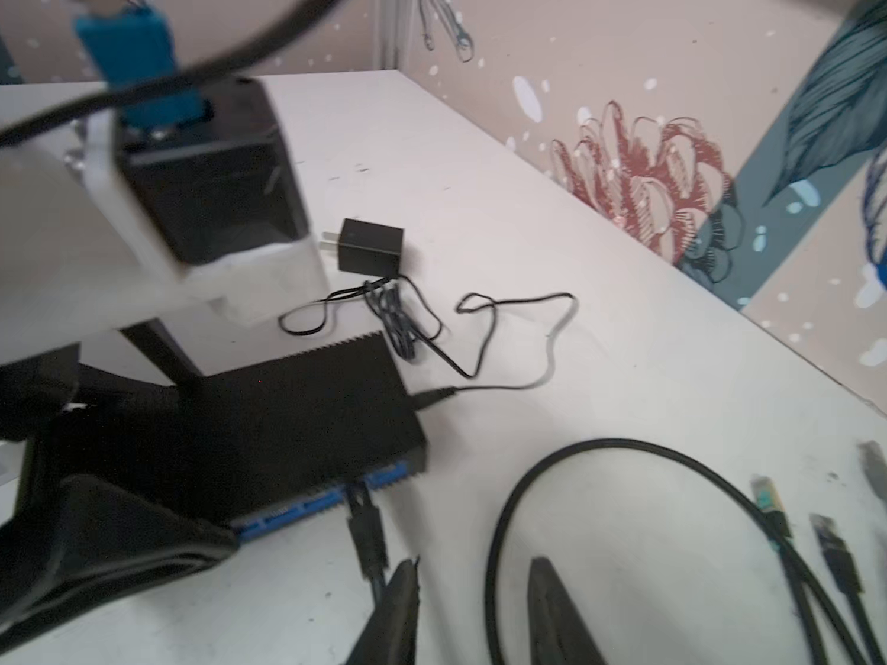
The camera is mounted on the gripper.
Left or right: which way must the jaws travel to line up with the blue port strip @ (303,510)?
left
find the forward offset of the blue port strip @ (303,510) from the fingertips along the approach axis
I need it in millimeters.
56
